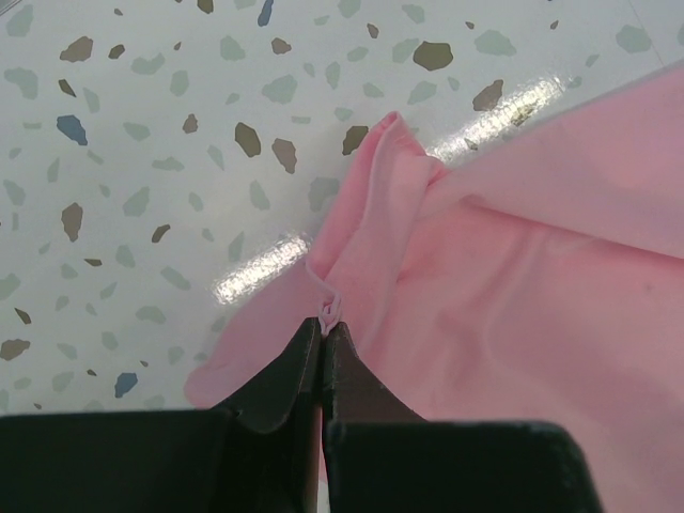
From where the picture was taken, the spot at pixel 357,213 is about 22 centimetres away.
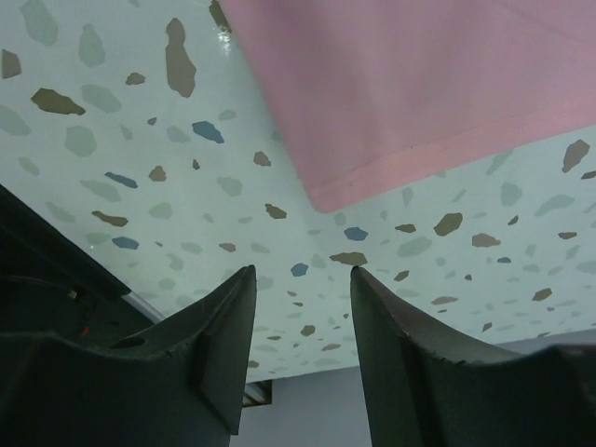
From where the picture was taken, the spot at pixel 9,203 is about 20 centimetres away.
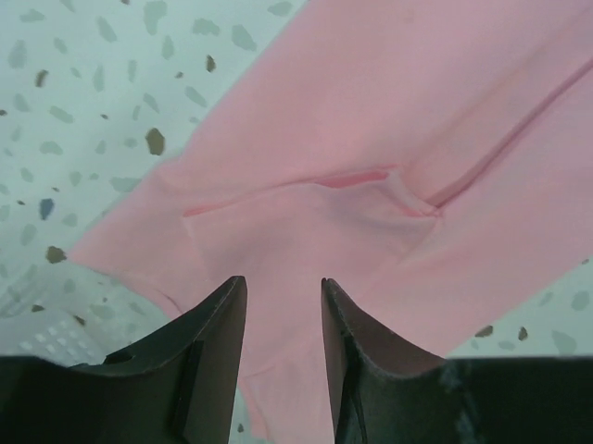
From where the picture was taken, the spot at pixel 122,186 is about 27 centimetres away.
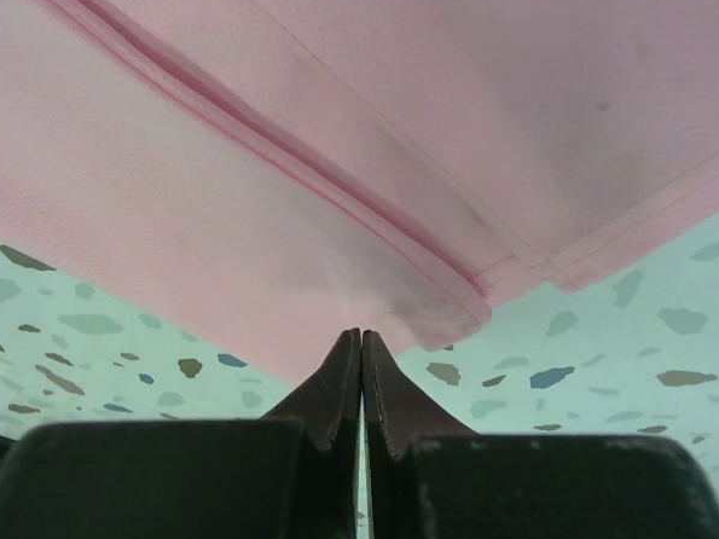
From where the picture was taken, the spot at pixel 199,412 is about 26 centimetres away.
